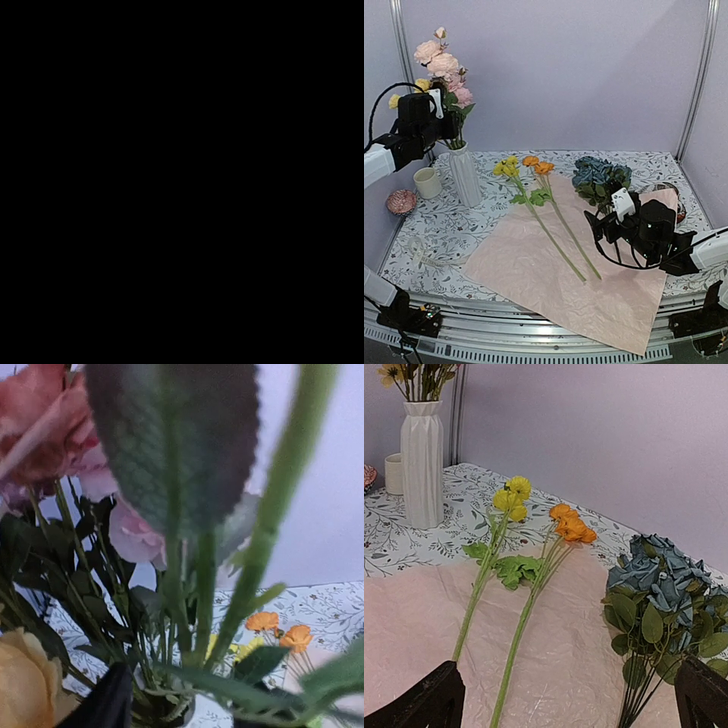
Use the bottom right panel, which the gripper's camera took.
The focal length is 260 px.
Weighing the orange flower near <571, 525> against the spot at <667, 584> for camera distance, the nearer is the spot at <667, 584>.
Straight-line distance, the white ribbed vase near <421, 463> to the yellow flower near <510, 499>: 179 mm.
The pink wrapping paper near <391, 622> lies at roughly 286 mm from the camera.
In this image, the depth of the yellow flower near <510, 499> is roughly 480 mm.
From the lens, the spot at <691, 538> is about 516 mm away.
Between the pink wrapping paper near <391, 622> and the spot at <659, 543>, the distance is 387 mm.
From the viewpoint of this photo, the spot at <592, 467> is 590 mm away.
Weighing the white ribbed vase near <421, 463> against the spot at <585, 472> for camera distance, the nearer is the white ribbed vase near <421, 463>.
